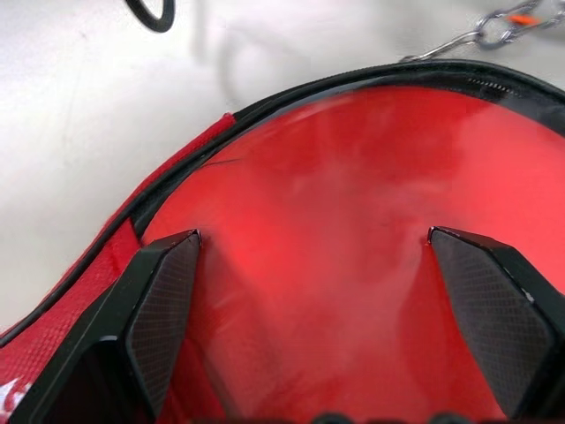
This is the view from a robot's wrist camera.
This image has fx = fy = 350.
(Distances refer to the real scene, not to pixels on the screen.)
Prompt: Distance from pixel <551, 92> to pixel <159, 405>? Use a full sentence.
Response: From pixel <159, 405> to pixel <551, 92> it is 148 mm.

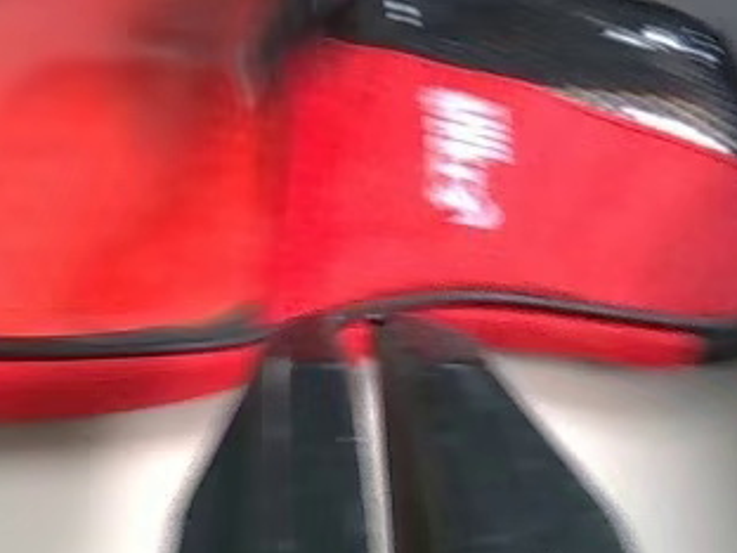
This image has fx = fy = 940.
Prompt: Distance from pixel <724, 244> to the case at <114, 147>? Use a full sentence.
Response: From the case at <114, 147> to pixel <724, 244> it is 141 mm.

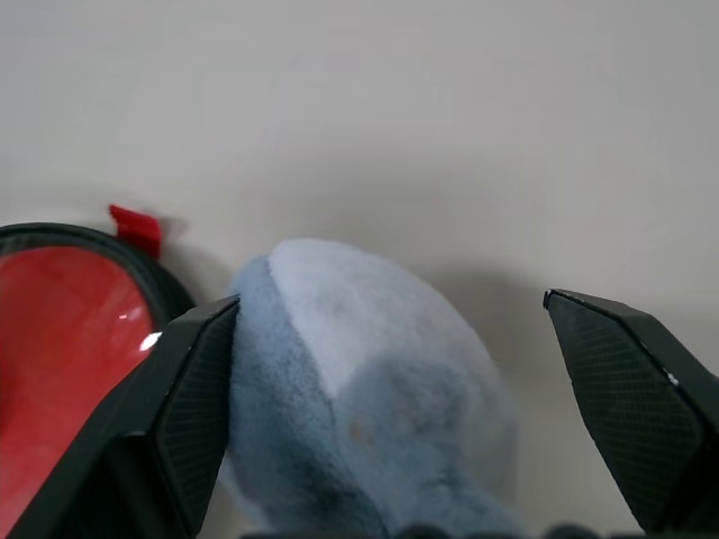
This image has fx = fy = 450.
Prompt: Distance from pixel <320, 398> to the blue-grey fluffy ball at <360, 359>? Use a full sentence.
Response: From the blue-grey fluffy ball at <360, 359> to pixel <320, 398> it is 9 mm.

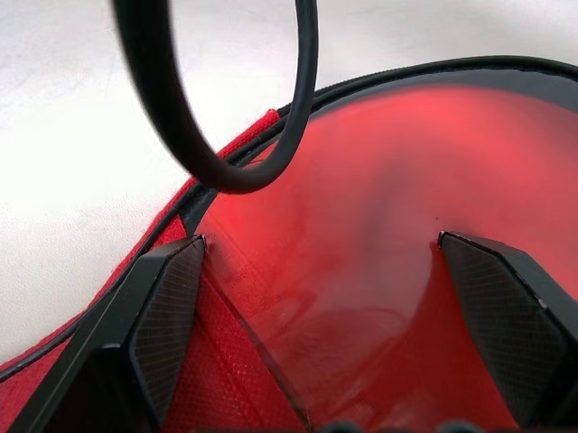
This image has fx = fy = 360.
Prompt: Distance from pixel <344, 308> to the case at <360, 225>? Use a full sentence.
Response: From the case at <360, 225> to pixel <344, 308> it is 24 mm.

